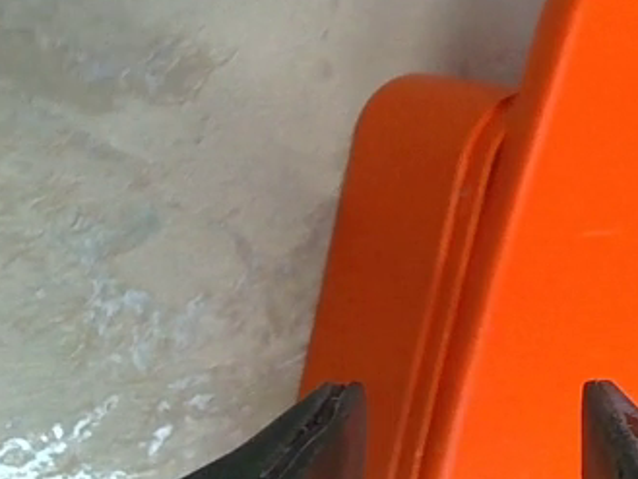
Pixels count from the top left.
### Can you tell if the surface at (30,189) is closer to the camera than the surface at (359,433)? Answer yes or no.
No

### Please tell me the depth of the surface at (408,20) as seen from the camera. (Unit: millimeters) Roughly is fine.
Its depth is about 250mm.

### what is distance of the surface at (479,324) to the camera
(Unit: millimeters) Roughly is fine.
That's 201mm.

### Estimate how far from the lens the surface at (185,383) is. (Unit: millimeters) Roughly is fine.
Close to 242mm.

